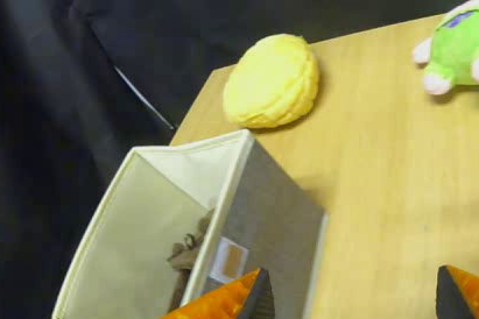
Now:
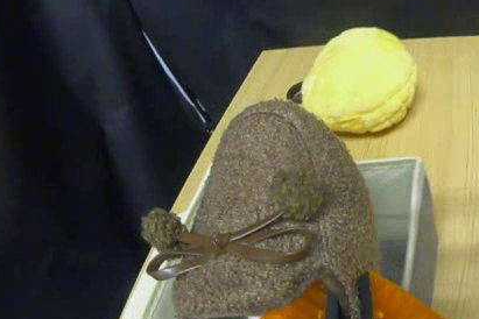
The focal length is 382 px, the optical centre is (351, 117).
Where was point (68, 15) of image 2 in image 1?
[47, 58]
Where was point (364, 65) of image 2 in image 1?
[262, 67]
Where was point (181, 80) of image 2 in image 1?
[157, 107]
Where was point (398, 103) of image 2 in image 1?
[293, 95]
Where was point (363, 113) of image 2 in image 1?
[264, 108]
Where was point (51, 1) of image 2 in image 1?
[32, 48]
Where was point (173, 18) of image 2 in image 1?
[138, 50]
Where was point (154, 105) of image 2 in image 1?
[133, 128]
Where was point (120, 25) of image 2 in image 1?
[93, 61]
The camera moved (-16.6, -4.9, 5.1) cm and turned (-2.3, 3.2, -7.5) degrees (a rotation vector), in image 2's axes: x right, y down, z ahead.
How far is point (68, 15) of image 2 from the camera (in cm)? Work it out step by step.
Match in image 1: (47, 58)
Lens distortion: too large to triangulate
Depth by eye ~ 59.5 cm
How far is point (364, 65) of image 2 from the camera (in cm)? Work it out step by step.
Match in image 1: (262, 67)
Lens distortion: too large to triangulate
Depth by eye ~ 48.7 cm
